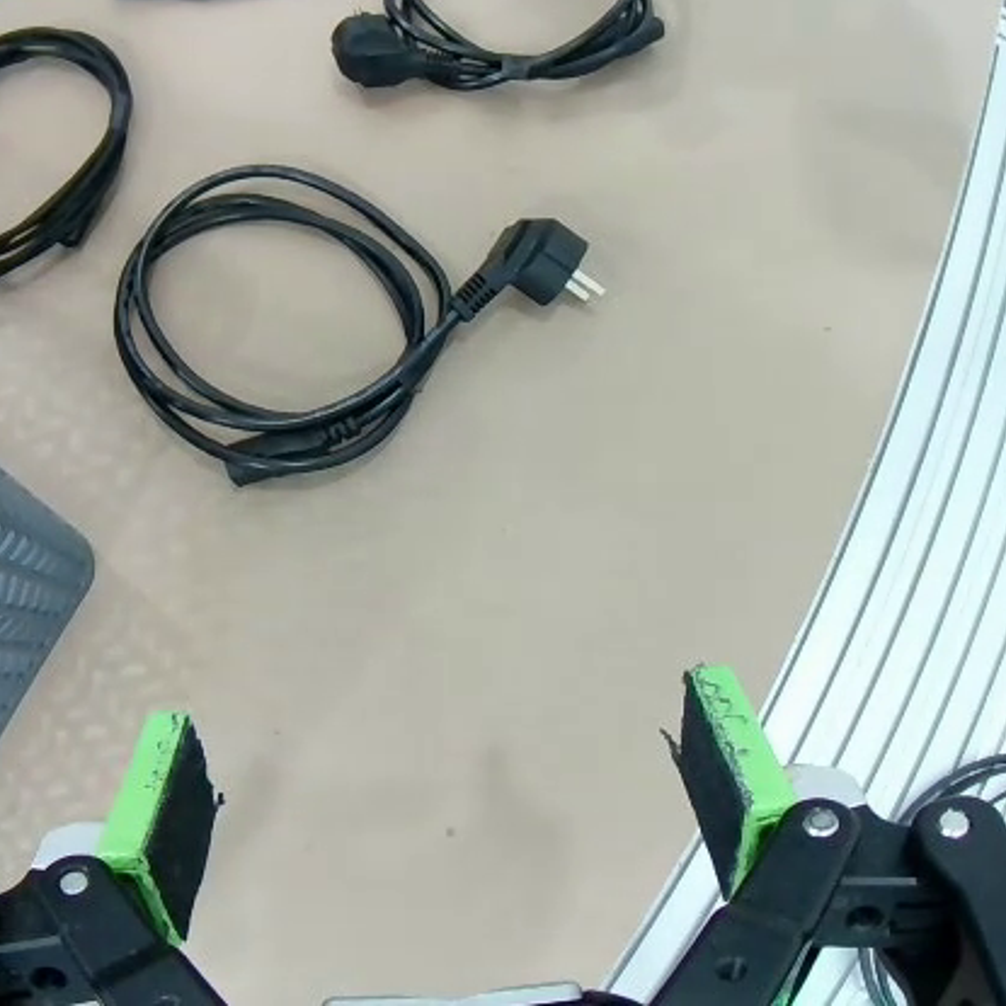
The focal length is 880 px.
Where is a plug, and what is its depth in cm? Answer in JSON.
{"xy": [536, 255], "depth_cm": 38.8}
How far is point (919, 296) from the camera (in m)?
0.416
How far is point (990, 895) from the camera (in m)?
0.073
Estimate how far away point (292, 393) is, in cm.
40.6
